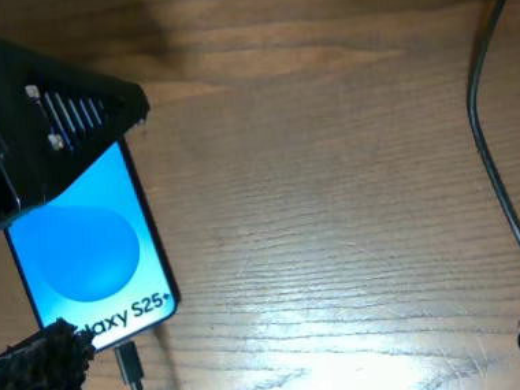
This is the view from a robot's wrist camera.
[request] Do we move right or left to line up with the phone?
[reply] left
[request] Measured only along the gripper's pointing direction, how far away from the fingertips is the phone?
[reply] 16.8cm
